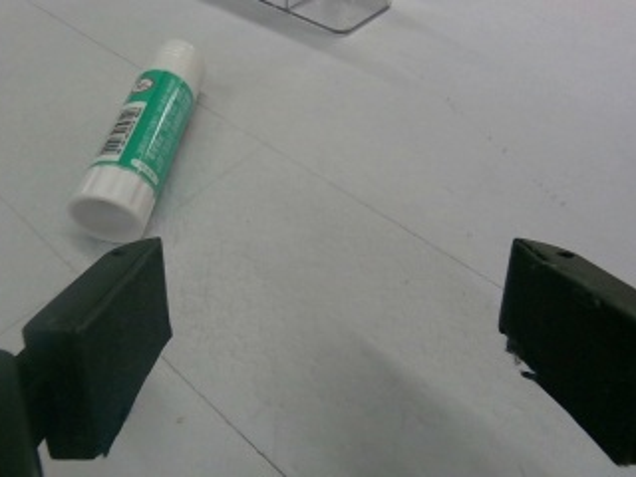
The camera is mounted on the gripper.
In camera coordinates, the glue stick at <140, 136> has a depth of 15.2 cm.
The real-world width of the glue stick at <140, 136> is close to 2.4 cm.
